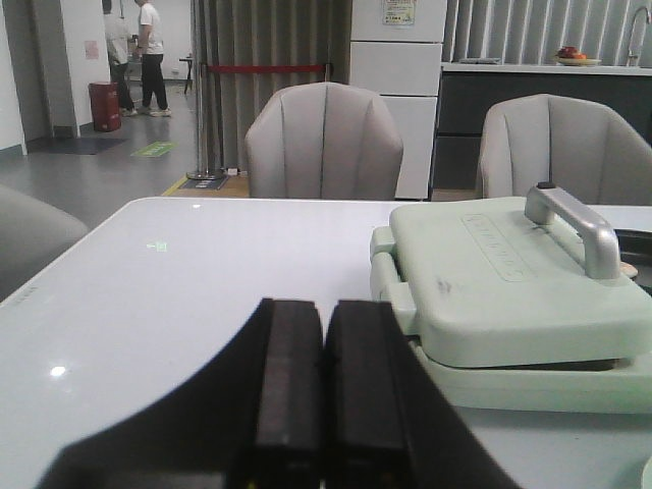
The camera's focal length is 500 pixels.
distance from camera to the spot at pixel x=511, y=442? 14.4 inches
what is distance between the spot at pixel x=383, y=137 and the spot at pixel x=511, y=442 49.1 inches
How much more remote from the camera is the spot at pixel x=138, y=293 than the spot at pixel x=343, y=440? 20.0 inches
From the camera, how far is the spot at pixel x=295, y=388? 3.3 inches
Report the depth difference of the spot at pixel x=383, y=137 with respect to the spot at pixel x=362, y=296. 37.8 inches
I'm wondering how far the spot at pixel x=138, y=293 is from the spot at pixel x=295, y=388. 21.3 inches
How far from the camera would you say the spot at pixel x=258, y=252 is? 27.5 inches
